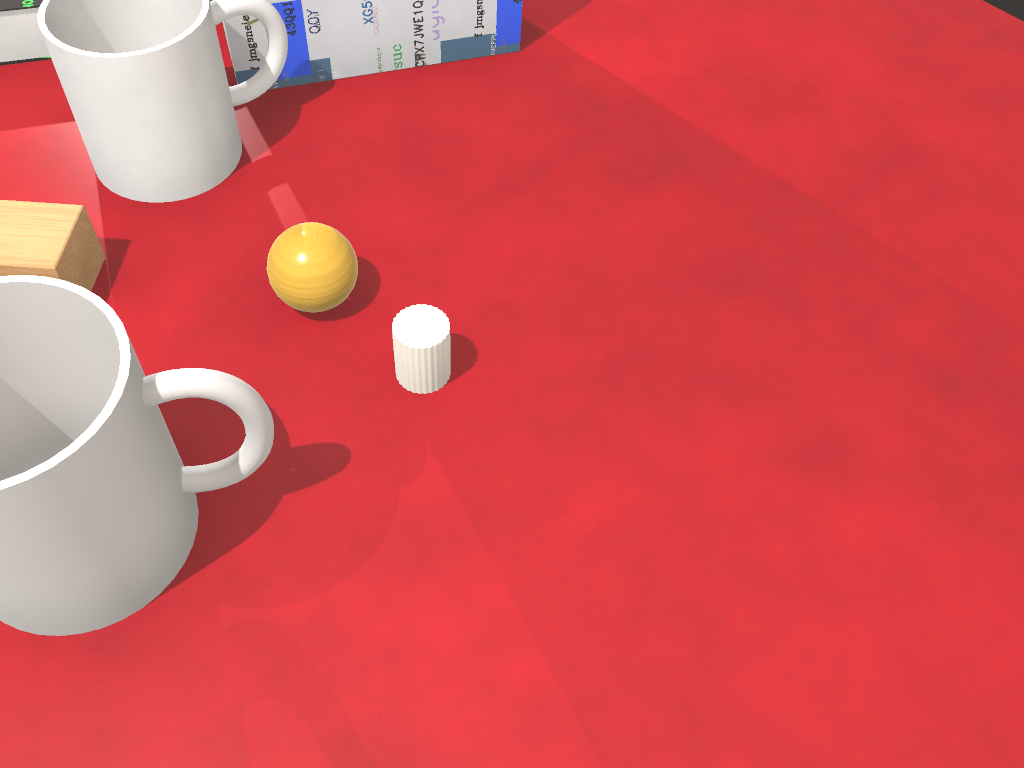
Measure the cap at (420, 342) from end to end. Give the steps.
Real size ≈ 3.7 cm
Edge pixels: (420, 305), (422, 392)
Size in the image = √((422 - 420)² + (392 - 305)²) = 87 px
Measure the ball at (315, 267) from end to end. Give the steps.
Real size ≈ 3.8 cm
Edge pixels: (267, 267), (357, 267)
Size in the image = 357 - 267 = 90 px
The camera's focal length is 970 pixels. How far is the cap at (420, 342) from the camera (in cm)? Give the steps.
Distance from the camera = focal length × real size / size in the image = 970 × 3.7 / 87 = 41.3 cm
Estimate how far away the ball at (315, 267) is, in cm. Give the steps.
Distance from the camera = focal length × real size / size in the image = 970 × 3.8 / 90 = 41.0 cm
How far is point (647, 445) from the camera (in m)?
0.407
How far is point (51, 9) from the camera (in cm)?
43.9
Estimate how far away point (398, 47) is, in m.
0.541
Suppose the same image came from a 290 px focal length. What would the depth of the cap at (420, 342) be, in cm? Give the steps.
Distance from the camera = focal length × real size / size in the image = 290 × 3.7 / 87 = 12.3 cm
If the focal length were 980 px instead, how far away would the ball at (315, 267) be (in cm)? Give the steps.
Distance from the camera = focal length × real size / size in the image = 980 × 3.8 / 90 = 41.4 cm
